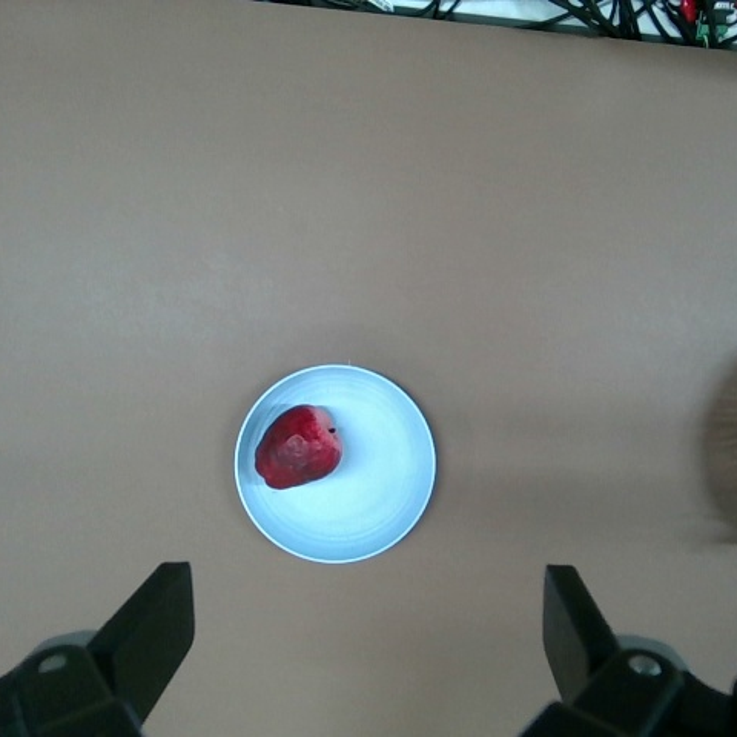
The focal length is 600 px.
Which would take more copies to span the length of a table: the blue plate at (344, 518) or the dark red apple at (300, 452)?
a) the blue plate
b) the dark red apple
b
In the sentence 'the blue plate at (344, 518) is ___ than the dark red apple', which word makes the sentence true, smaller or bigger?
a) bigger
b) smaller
a
